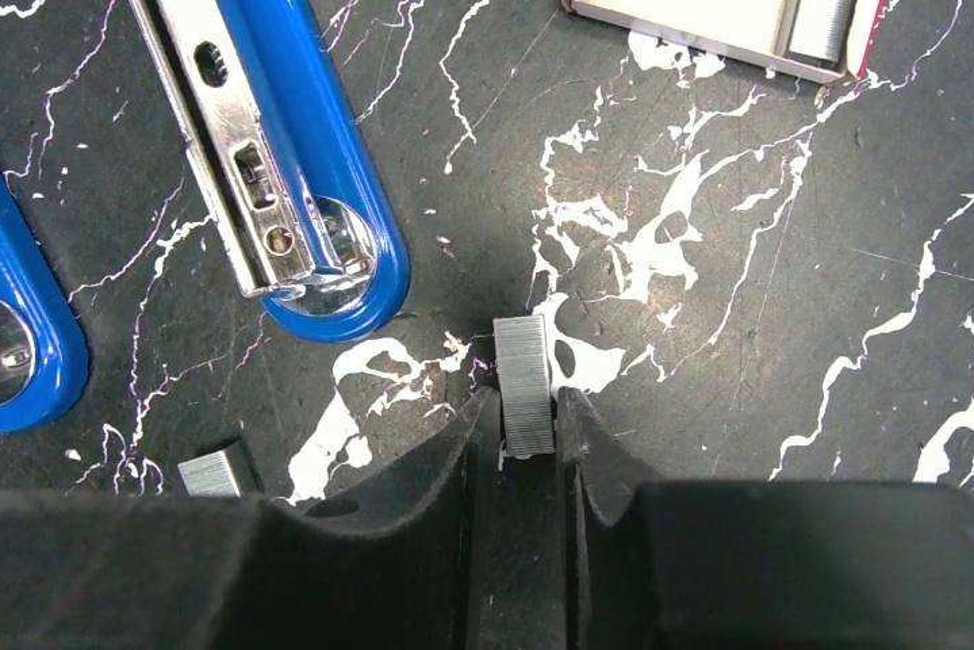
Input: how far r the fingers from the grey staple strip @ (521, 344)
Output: That's about 1.4 cm.
